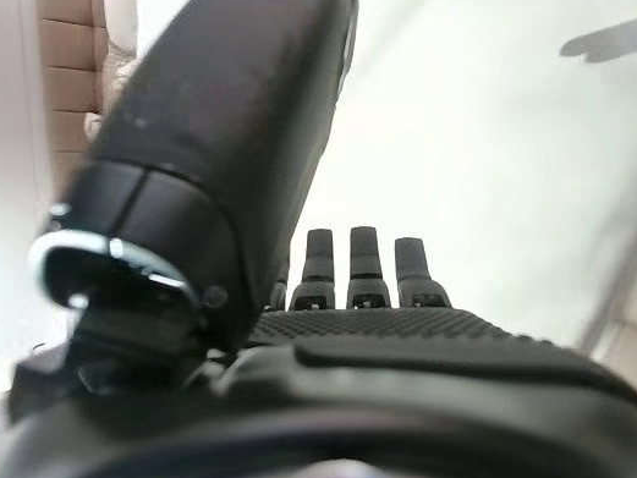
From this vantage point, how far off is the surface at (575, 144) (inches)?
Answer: 12.0 in
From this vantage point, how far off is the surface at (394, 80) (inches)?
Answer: 14.1 in
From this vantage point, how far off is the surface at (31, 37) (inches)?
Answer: 52.2 in
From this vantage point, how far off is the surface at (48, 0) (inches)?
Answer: 51.9 in
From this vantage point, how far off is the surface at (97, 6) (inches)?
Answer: 56.3 in
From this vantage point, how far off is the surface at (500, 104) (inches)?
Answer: 12.1 in
